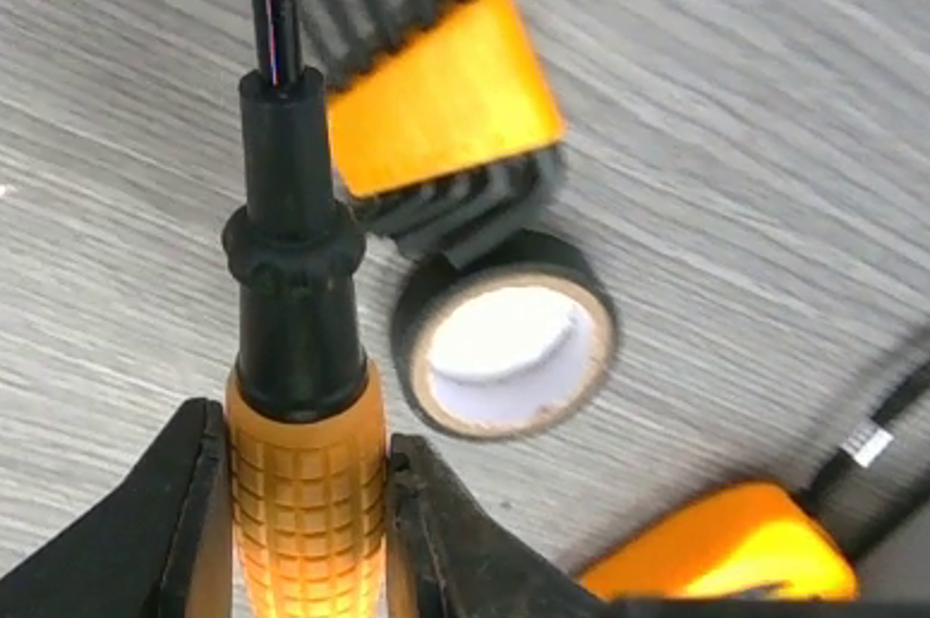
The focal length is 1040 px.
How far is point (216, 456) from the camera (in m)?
0.13
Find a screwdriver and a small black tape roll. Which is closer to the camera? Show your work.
Screwdriver: at (305, 415), depth ≈ 12.5 cm
Small black tape roll: at (504, 326), depth ≈ 18.7 cm
Comparison: 12.5 < 18.7
Answer: screwdriver
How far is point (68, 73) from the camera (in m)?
0.16
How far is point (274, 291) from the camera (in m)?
0.12
